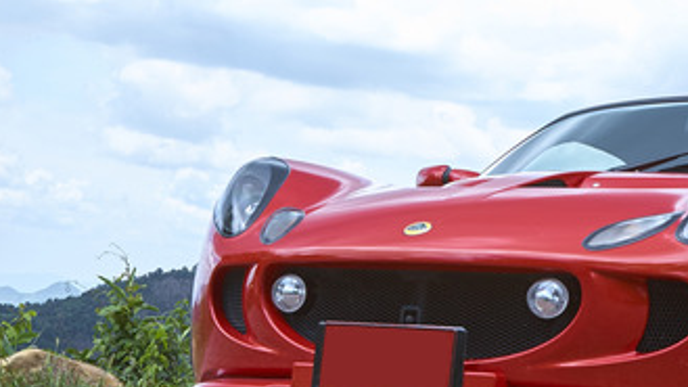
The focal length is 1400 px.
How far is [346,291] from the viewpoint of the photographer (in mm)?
4040

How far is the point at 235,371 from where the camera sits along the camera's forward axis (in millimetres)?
4260

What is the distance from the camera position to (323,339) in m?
3.92

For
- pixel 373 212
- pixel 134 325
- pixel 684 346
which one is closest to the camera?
pixel 684 346

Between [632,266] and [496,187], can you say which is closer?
[632,266]

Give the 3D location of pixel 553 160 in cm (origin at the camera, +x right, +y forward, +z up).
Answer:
(76, 501, 12)

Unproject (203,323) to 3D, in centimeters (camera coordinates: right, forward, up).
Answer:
(-43, 441, -40)

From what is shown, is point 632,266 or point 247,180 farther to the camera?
point 247,180

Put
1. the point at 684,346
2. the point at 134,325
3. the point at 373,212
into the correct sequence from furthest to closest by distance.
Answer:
the point at 134,325
the point at 373,212
the point at 684,346

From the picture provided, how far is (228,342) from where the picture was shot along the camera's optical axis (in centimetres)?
427

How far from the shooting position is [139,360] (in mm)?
9400

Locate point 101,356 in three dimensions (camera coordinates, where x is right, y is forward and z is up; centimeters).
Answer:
(-161, 954, -109)

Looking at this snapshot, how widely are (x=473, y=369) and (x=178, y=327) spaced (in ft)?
19.8

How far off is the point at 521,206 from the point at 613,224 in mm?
310

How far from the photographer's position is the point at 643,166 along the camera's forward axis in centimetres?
465

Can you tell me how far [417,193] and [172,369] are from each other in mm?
5413

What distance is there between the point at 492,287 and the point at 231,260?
900mm

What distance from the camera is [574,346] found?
11.8 ft

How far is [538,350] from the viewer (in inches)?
144

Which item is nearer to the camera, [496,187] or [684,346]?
[684,346]

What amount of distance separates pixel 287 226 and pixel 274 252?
172 mm

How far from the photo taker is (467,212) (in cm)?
396

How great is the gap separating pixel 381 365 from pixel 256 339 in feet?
1.70
